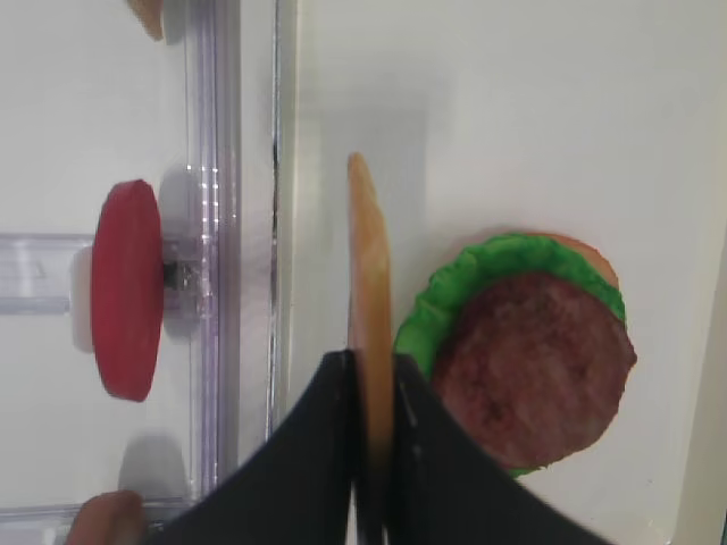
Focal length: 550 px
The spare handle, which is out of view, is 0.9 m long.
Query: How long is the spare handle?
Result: 0.9 m
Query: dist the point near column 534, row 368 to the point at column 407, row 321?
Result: Around 5.6 centimetres.
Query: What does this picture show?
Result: A close view from above shows a brown round piece stacked on a frilly green layer and a tan base, with a red piece in a clear plastic holder to the left and an orange-tan gripper finger in front.
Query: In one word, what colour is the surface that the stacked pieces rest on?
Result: White
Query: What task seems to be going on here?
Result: A gripper seems to be putting together a burger from separate pieces.
